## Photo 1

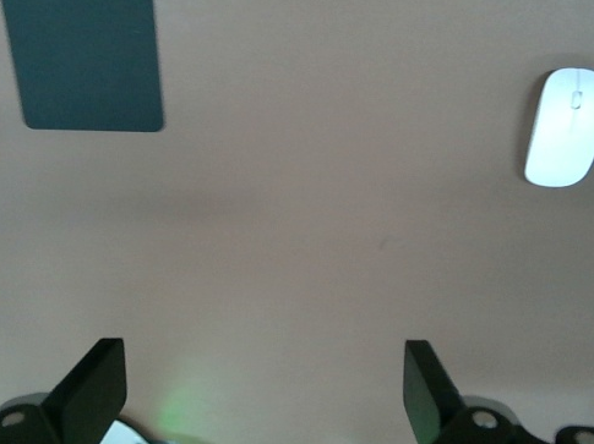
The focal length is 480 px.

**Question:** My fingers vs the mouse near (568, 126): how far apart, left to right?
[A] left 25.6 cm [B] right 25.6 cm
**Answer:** [B] right 25.6 cm

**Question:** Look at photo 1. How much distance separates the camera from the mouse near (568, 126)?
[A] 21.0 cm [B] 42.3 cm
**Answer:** [B] 42.3 cm

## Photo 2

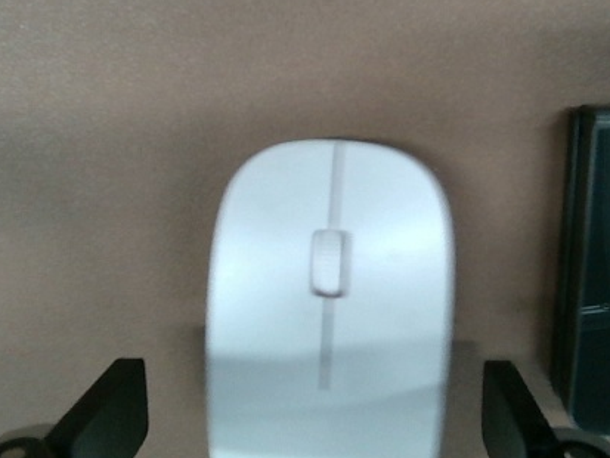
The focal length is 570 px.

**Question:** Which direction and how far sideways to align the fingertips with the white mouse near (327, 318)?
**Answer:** right 0.5 cm

